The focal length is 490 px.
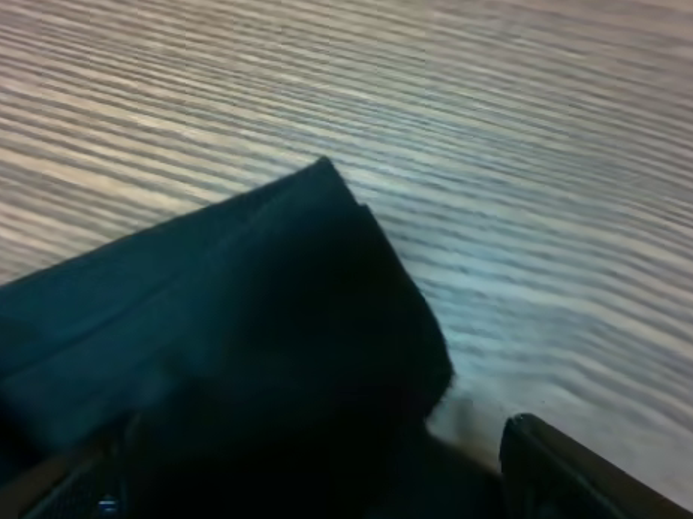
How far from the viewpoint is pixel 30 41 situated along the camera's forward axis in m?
0.140

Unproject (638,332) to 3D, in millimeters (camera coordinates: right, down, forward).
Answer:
(75, 19, 127)

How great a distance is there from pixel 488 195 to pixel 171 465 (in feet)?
0.355

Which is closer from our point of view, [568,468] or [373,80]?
[568,468]

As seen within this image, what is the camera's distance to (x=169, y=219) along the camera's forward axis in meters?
0.132

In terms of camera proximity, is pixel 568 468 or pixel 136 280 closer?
pixel 568 468

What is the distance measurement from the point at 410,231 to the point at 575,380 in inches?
2.22

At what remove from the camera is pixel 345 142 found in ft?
0.441

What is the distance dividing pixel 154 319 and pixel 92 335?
17 mm

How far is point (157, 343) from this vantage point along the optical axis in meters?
0.124

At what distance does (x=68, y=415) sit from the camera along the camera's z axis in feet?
0.398

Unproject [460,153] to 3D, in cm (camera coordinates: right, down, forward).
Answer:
(3.1, -2.9, 13.4)

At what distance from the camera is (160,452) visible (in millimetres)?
120

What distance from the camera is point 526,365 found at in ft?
0.413

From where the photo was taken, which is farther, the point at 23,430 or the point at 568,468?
the point at 23,430

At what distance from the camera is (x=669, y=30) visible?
13.8cm

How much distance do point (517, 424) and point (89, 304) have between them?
10.6 centimetres

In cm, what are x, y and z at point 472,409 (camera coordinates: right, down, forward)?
(3.2, 3.8, 12.5)

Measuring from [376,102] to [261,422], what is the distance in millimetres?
91

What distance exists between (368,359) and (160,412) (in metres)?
0.055

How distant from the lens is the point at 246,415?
122 millimetres
